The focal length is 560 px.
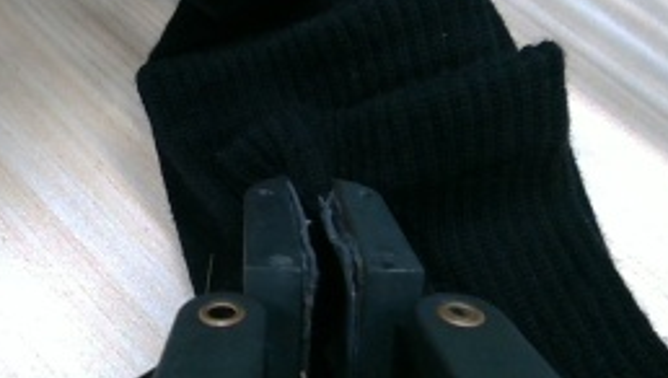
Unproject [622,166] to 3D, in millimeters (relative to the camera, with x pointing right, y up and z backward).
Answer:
(63, 5, -134)

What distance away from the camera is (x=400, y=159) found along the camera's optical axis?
10.0 centimetres

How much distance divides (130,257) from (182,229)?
0.020 meters

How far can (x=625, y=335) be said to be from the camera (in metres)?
0.094

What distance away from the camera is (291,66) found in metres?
0.108

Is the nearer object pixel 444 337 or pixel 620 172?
pixel 444 337

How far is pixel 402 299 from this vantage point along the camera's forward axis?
0.249 feet

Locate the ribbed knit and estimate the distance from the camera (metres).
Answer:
[384, 102], 0.101 metres

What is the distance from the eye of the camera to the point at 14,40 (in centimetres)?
13.5

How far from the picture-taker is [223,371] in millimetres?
60

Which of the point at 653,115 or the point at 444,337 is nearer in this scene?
the point at 444,337

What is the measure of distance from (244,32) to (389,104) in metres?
0.036

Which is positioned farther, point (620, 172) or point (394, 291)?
point (620, 172)

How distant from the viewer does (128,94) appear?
13.2 cm

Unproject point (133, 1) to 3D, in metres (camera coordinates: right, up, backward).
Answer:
(-0.052, 0.049, -0.141)

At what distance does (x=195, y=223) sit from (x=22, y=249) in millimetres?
47

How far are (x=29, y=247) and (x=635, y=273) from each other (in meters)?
0.130

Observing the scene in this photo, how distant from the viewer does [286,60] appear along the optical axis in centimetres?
10.8
